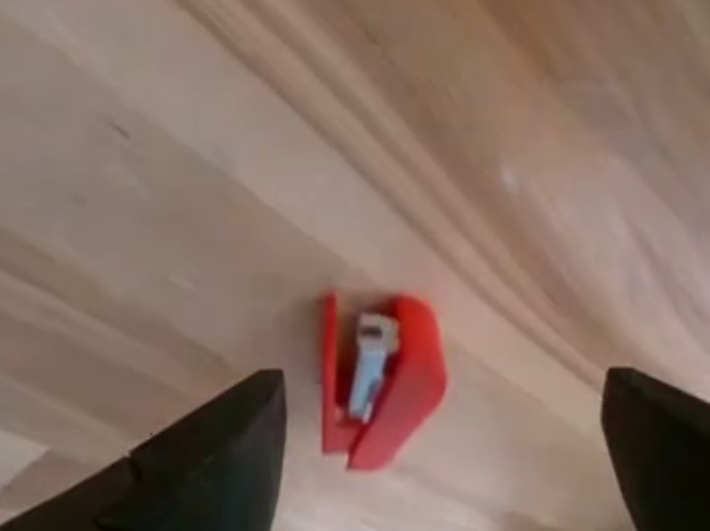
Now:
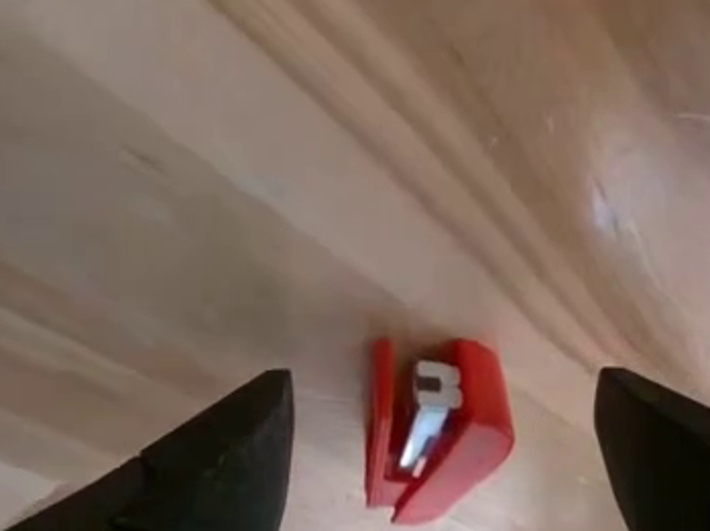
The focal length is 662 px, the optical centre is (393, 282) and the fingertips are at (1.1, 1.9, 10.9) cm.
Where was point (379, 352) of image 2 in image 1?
[327, 306]
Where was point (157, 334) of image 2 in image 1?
[134, 293]
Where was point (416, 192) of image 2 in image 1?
[349, 158]
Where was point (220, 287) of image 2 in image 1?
[189, 247]
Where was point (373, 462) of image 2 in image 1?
[326, 410]
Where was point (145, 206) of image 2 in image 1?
[119, 173]
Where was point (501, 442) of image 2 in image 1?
[435, 385]
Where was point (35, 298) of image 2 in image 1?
[27, 258]
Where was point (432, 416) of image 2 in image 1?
[373, 361]
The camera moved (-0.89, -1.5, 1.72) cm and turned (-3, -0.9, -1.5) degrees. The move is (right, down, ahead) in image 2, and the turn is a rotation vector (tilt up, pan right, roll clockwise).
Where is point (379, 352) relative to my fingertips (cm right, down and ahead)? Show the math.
In image 1: (327, 306)
Lens distortion: small
Without the rotation = (327, 306) rotated by (3, 0.9, 1.5) degrees = (337, 270)
Shift in y = 270 − 352 = -82 px
Pixels from centre = 270 − 282 = -12 px
Depth = (focal length × move down − pixels from centre × move ahead) / shift = (662 × (-1.5) − (-12) × 1.72) / (-82) = (-993 − (-20.64)) / (-82) = -972.36 / (-82) = 11.9 cm
Right of the camera = (x − centre x) × depth / focal length = (379 − 393) × 11.9 / 662 = -0.3 cm
Down from the camera = (y − centre y) × depth / focal length = (352 − 282) × 11.9 / 662 = 1.3 cm
From the fingertips = (right, down, depth) − fingertips = (-0.3, 1.3, 11.9) − (1.1, 1.9, 10.9) = (-1.4, -0.6, 1.0) cm
Between the fingers? maybe
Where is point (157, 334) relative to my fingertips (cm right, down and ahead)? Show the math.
In image 1: (134, 293)
Lens distortion: small
Without the rotation = (134, 293) rotated by (3, 0.9, 1.5) degrees = (146, 252)
Shift in y = 252 − 334 = -82 px
Pixels from centre = 252 − 282 = -30 px
Depth = (focal length × move down − pixels from centre × move ahead) / shift = (662 × (-1.5) − (-30) × 1.72) / (-82) = (-993 − (-51.6)) / (-82) = -941.4 / (-82) = 11.5 cm
Right of the camera = (x − centre x) × depth / focal length = (157 − 393) × 11.5 / 662 = -4.1 cm
Down from the camera = (y − centre y) × depth / focal length = (334 − 282) × 11.5 / 662 = 0.9 cm
From the fingertips = (right, down, depth) − fingertips = (-4.1, 0.9, 11.5) − (1.1, 1.9, 10.9) = (-5.2, -1.0, 0.6) cm
Between the fingers? no
